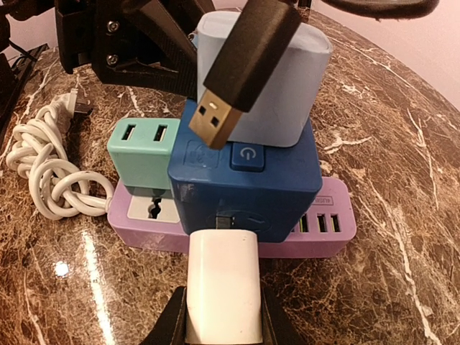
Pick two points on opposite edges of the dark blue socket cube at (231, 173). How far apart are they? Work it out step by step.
True span ≈ 5.7 cm
Endpoints: (169, 163), (319, 189)
Span in pixels = √((319 - 169)² + (189 - 163)²) = 152 px
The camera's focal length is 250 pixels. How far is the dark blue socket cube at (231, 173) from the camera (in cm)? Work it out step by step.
Distance from the camera = focal length × true span / span in pixels = 250 × 5.7 / 152 = 9.4 cm
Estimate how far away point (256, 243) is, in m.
0.092
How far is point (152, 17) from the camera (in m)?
0.090
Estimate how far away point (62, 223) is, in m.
0.168
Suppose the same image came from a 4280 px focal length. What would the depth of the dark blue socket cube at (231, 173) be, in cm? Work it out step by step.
Distance from the camera = focal length × true span / span in pixels = 4280 × 5.7 / 152 = 160.5 cm
